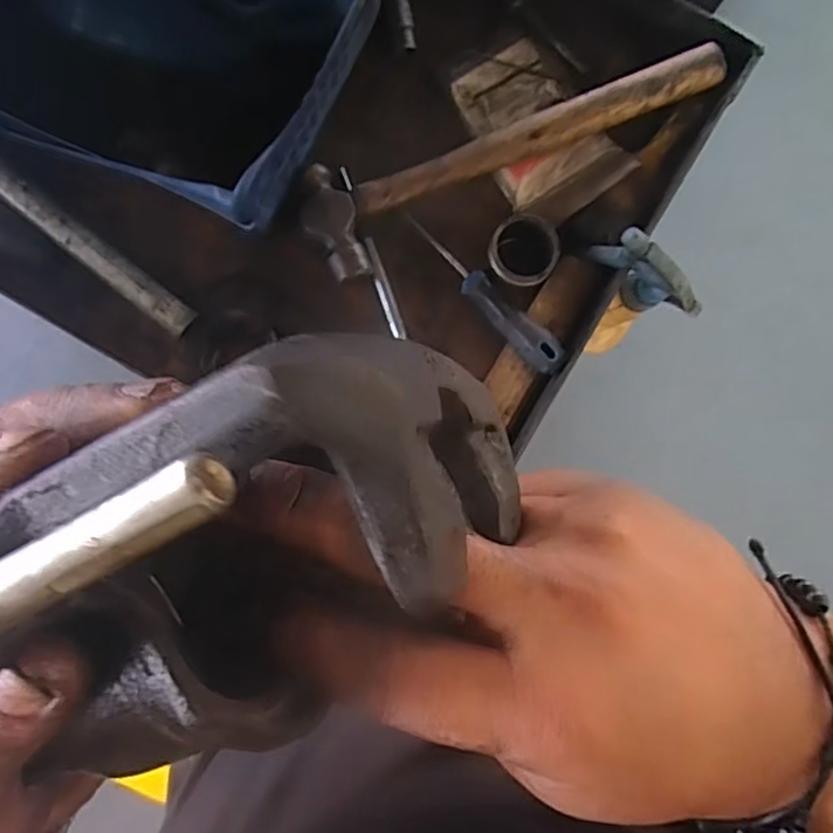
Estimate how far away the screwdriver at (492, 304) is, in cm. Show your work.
Edges: (402, 212), (558, 368)
True size across the view ≈ 16.7 cm
Size in pixels = √((558 - 402)² + (368 - 212)²) = 221 px
Focal length ≈ 680 px
Depth = focal length × true size / size in pixels = 680 × 16.7 / 221 = 51.4 cm
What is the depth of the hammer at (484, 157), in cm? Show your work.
Edges: (303, 211), (724, 77)
True size across the view ≈ 33.4 cm
Size in pixels = √((724 - 303)² + (211 - 77)²) = 442 px
Depth = focal length × true size / size in pixels = 680 × 33.4 / 442 = 51.4 cm
